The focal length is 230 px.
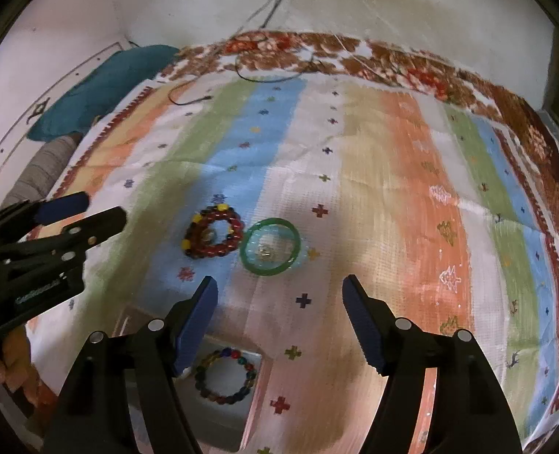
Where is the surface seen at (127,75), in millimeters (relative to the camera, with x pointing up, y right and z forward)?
(569, -575, 557)

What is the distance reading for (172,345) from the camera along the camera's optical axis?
0.069 meters

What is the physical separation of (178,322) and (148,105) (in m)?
0.704

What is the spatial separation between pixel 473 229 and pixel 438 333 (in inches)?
7.09

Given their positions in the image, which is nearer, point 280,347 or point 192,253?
point 280,347

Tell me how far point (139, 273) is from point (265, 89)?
49.1 cm

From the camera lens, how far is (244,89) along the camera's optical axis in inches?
19.48

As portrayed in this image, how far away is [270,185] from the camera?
1.030 ft

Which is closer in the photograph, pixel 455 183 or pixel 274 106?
pixel 455 183

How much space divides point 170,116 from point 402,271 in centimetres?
57.2

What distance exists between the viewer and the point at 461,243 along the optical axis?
24.4cm

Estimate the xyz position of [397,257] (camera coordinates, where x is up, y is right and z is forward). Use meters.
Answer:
(-0.037, 0.142, 0.245)

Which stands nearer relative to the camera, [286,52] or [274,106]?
[274,106]

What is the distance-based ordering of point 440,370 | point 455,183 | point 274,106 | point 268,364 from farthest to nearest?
point 274,106, point 455,183, point 268,364, point 440,370

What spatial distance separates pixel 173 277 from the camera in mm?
251

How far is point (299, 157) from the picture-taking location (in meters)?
0.340

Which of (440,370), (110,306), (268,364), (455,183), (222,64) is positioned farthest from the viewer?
(222,64)

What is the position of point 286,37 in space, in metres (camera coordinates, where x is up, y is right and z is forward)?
(0.725, 0.021, 0.635)

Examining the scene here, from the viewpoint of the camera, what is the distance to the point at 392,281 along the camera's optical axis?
0.231 meters

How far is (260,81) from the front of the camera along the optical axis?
517 mm

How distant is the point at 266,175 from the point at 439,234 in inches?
10.37

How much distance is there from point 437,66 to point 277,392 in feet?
3.264

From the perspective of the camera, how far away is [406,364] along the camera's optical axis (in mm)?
55
